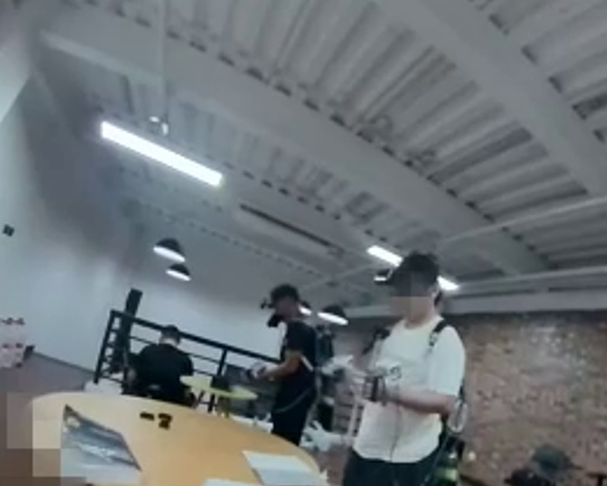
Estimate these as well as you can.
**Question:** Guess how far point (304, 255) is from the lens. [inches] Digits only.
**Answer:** 200.5

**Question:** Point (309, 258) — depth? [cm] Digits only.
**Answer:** 509.0

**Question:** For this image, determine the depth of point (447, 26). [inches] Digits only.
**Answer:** 55.6

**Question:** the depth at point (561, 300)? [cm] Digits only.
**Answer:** 293.5

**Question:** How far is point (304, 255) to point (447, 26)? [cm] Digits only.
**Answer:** 388.9

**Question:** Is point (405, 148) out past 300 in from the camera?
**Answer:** No

